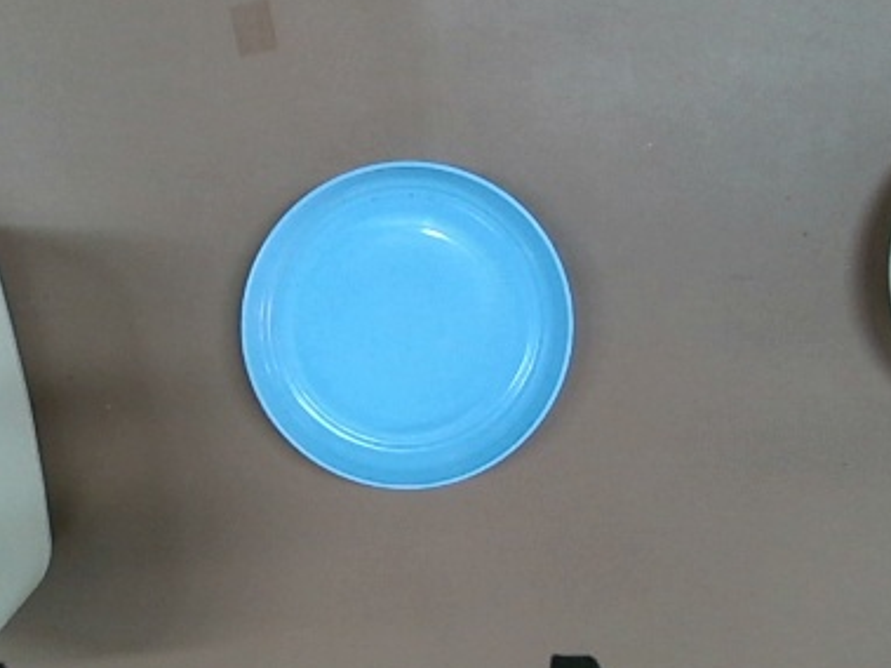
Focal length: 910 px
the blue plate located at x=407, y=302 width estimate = 19.8 centimetres.
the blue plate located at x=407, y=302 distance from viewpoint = 55.8 centimetres.
